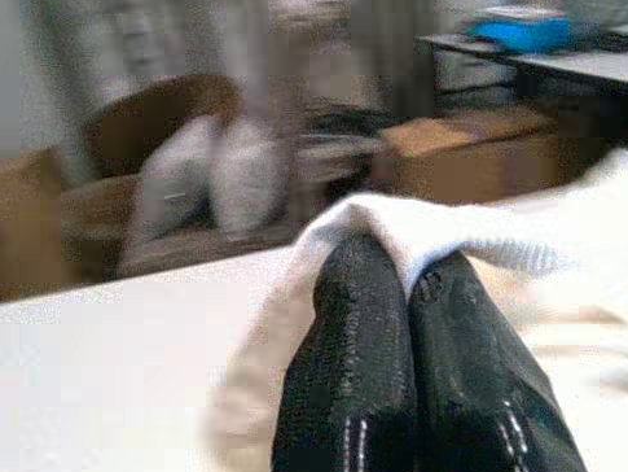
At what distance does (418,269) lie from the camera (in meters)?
0.079

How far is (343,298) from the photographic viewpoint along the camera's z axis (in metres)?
0.068

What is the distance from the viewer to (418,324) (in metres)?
0.069

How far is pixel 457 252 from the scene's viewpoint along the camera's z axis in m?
0.080

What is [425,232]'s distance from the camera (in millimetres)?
86
